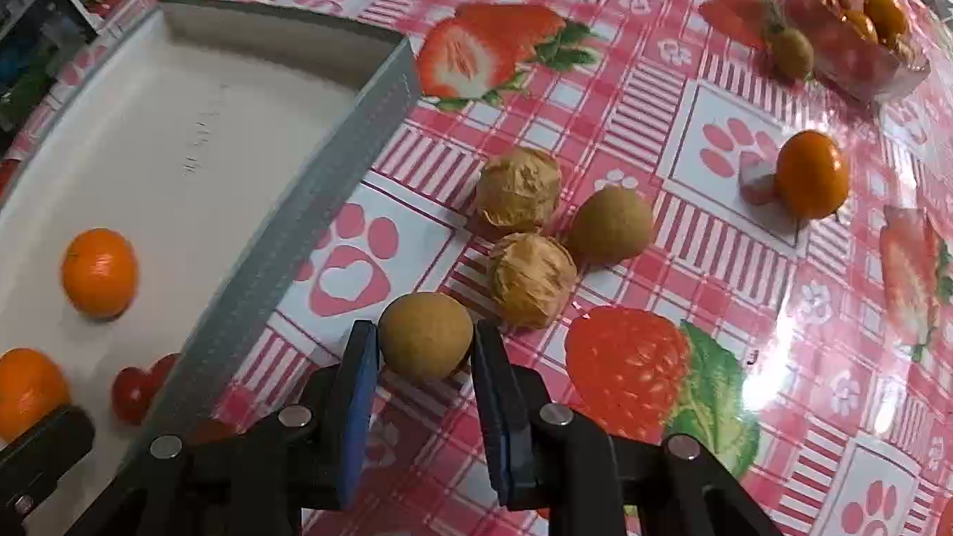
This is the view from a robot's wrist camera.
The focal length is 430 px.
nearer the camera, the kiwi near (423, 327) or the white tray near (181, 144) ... kiwi
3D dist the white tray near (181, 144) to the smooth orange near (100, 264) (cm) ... 8.2
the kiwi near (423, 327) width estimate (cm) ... 2.5
